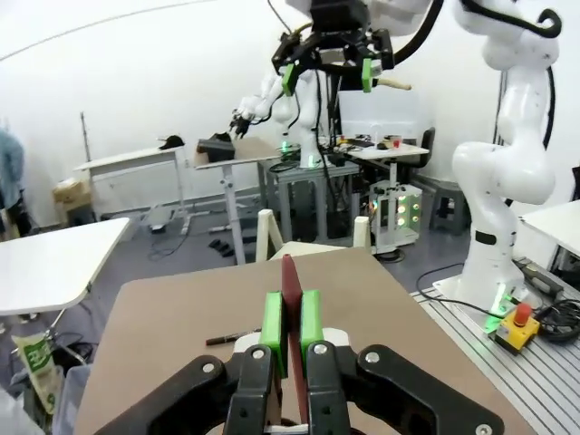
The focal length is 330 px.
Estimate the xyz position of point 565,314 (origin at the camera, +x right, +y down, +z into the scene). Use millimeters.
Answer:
(688, 226, 597)

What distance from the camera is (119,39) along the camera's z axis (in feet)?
10.54

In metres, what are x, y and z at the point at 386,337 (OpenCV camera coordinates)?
(0.155, 0.185, 0.506)

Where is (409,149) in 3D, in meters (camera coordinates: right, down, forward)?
(0.937, -0.602, 2.479)

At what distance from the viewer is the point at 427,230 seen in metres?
3.19

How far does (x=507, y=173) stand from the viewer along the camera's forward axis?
0.57m

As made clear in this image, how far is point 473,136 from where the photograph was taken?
307.3 centimetres

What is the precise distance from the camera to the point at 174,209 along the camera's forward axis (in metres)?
3.90

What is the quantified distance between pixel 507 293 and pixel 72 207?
4.15 meters

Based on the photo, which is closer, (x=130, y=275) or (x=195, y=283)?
(x=195, y=283)

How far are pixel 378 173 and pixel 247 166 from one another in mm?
1666

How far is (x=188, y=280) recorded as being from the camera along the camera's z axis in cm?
71.4

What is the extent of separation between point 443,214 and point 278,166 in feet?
6.05

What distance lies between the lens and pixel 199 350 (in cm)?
50.6

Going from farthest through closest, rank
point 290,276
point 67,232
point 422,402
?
point 67,232, point 290,276, point 422,402

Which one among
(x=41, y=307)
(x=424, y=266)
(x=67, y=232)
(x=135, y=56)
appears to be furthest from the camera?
(x=135, y=56)

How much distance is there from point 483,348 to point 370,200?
2.27 meters

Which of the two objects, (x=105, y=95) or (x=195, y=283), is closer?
(x=195, y=283)

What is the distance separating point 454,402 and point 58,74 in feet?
15.44

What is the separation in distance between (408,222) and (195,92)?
2902 mm

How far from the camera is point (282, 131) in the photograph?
10.689 ft

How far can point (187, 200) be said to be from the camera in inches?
157.69

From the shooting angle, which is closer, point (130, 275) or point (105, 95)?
point (130, 275)
